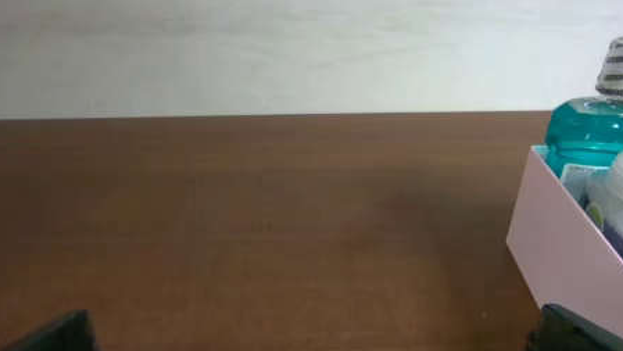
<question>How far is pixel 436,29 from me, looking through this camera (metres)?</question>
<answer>0.565 m</answer>
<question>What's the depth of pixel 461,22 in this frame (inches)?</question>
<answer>22.1 in</answer>
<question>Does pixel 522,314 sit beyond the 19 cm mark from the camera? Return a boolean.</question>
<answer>True</answer>
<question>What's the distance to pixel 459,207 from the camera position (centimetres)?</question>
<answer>42.3 cm</answer>
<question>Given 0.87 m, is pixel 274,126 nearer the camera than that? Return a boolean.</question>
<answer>True</answer>
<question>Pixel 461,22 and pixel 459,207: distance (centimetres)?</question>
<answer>26.6 cm</answer>
